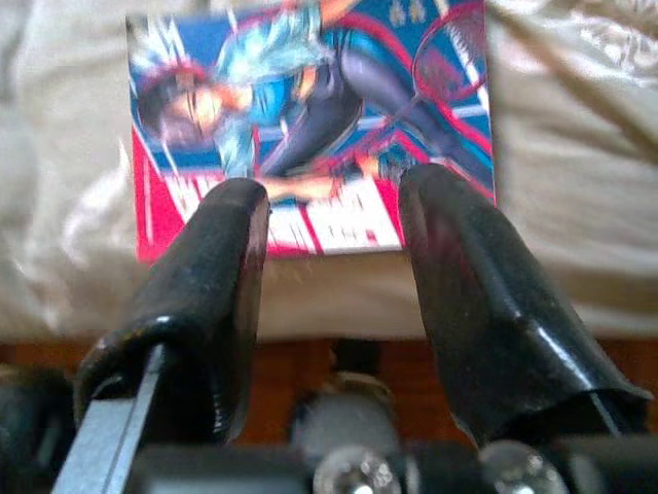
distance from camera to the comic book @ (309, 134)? It's roughly 9.6 in from the lens.
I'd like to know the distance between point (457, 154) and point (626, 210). Straight line: 3.9 in.
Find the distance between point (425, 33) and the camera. Depth: 9.2 in.
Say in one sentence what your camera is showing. Two black gripper fingers are pointing at a colourful illustrated card or booklet lying on a pale, wrinkled fabric surface.
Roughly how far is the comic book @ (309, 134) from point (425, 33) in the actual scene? ~3.4 in
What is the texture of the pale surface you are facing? Wrinkled, creased fabric
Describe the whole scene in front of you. A flat, colourful item with a drawing of a person and a racket lies on a beige, creased fabric surface. My two shiny black gripper fingers reach towards it from below, with metal parts and screws visible at the bottom edge. A reddish-brown surface, probably the floor, shows beneath the edge of the fabric.
